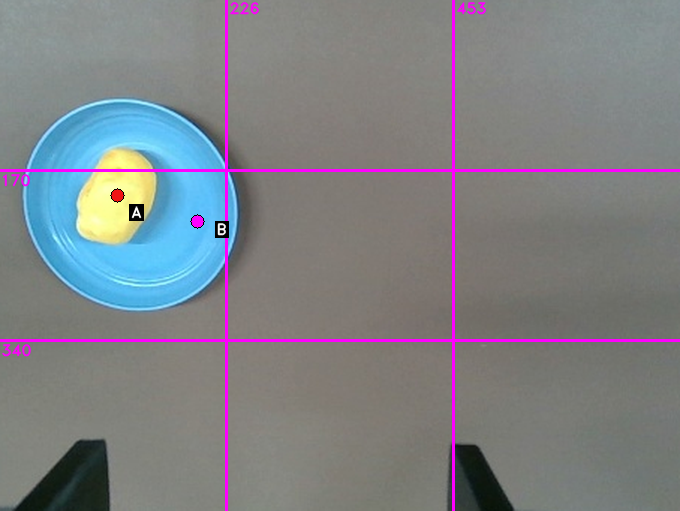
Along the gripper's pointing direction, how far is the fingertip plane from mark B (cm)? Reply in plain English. 39.1 cm more.
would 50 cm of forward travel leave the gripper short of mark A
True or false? False
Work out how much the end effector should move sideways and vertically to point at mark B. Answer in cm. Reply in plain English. Jog 10.4 cm left and 3.8 cm up.
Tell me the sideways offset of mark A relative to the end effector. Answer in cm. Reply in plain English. 16.3 cm left.
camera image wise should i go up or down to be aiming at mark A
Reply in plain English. The gripper should go up.
